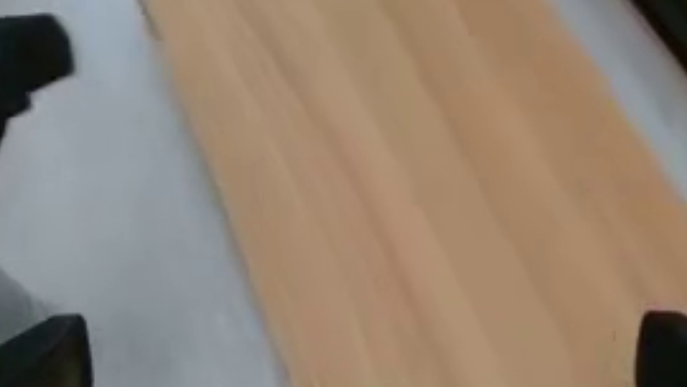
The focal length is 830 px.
Q: Compute the depth of the spot at pixel (x=118, y=286) in camera coordinates.
A: 44.0 cm.
Q: Which one is deeper in the image, the spot at pixel (x=36, y=365) or the spot at pixel (x=555, y=105)?
A: The spot at pixel (x=555, y=105).
Q: Checking: how far is the spot at pixel (x=197, y=278) from the spot at pixel (x=555, y=105)?
A: 20.4 cm.
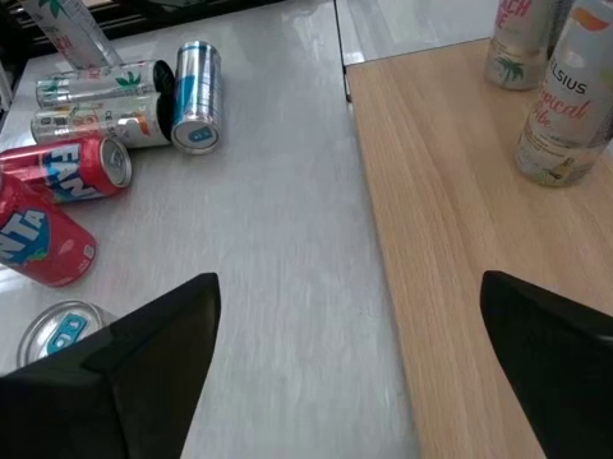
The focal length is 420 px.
Q: Compute the depth of the spot at pixel (x=557, y=330) in camera coordinates.
A: 8.0 cm.
Q: Which one is deeper in the image, the spot at pixel (x=602, y=293) or the spot at pixel (x=258, y=309)?
A: The spot at pixel (x=258, y=309).
Q: Checking: how far is the spot at pixel (x=415, y=196) from the spot at pixel (x=602, y=293)?
A: 15.0 cm.
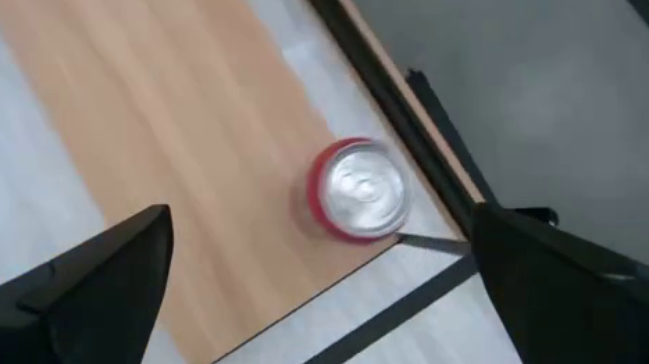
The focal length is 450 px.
Q: Compute the depth of the spot at pixel (x=616, y=179) in camera coordinates.
A: 141.7 cm.
Q: Which one is deeper in the image, the spot at pixel (x=13, y=156) or the spot at pixel (x=576, y=242)?
A: The spot at pixel (x=13, y=156).
Q: Checking: how far is the spot at pixel (x=616, y=179) from the spot at pixel (x=576, y=242)?
A: 155.3 cm.
